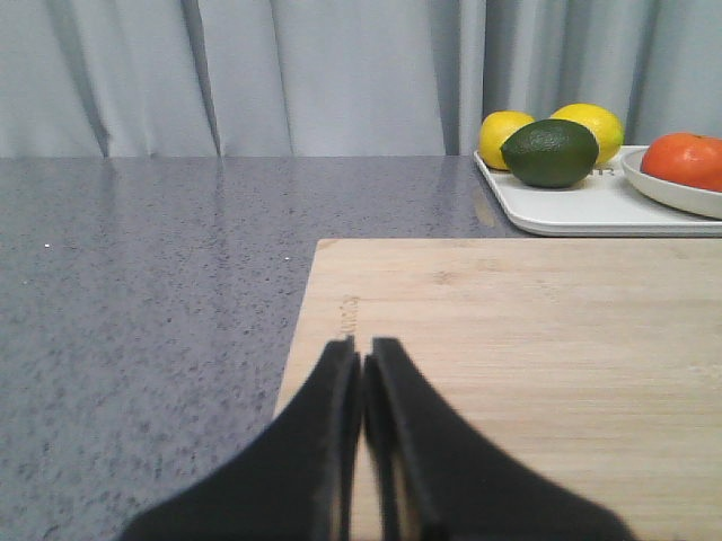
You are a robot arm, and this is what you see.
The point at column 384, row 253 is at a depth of 356 mm.
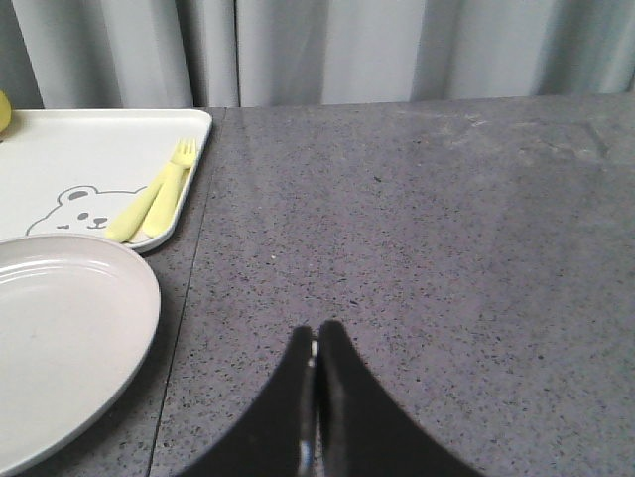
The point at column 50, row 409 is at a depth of 289 mm.
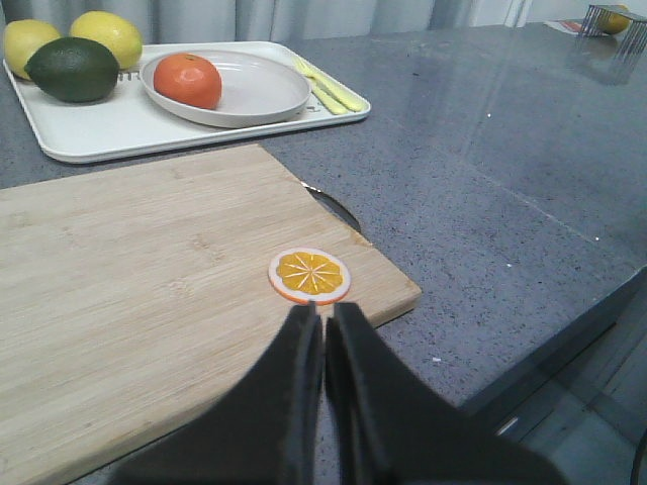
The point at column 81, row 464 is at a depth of 229 mm.
